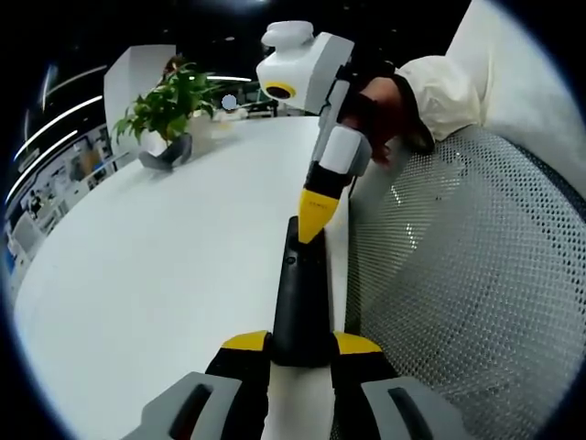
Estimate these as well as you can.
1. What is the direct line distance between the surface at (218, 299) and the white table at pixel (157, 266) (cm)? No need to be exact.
10 cm
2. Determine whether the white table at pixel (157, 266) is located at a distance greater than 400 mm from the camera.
no
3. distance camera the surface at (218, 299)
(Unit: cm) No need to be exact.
14 cm
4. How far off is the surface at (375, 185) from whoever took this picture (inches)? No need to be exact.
9 in
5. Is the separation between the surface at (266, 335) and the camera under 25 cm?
yes
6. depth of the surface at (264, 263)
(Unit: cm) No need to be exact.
17 cm
